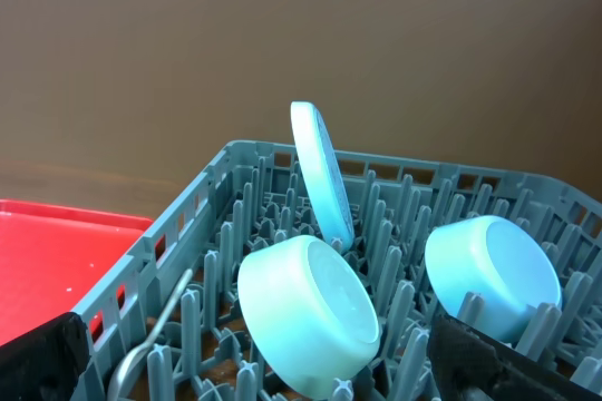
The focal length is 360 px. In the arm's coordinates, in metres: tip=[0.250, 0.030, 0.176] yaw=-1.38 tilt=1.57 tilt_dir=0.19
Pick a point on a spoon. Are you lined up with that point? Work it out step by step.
Spoon: pixel (158, 329)
Where the gripper would land if lowered vertically: below the image
Error right in the image ≈ -0.073 m
Error up in the image ≈ 0.163 m
Image right, in the arm's axes = (cos(yaw), sin(yaw)) = (cos(-1.38), sin(-1.38)) = (0.190, -0.982)
Image up, in the arm's axes = (-sin(yaw), cos(yaw)) = (0.982, 0.190)
Move = error right · image right + error up · image up = -0.073 · (0.190, -0.982) + 0.163 · (0.982, 0.190) = (0.146, 0.103) m
Target = tip + move = (0.250, 0.030) + (0.146, 0.103) = (0.396, 0.133) m
Distance to move = √(0.146² + 0.103²) = 0.179 m
Lined up (within 0.02 m)? 0.179 ≥ 0.02, so no
